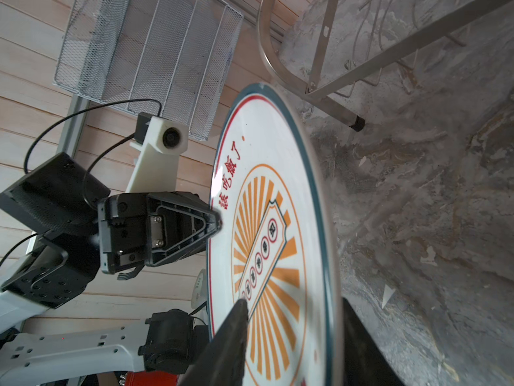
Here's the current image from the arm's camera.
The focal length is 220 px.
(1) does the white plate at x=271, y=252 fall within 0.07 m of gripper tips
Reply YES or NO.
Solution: YES
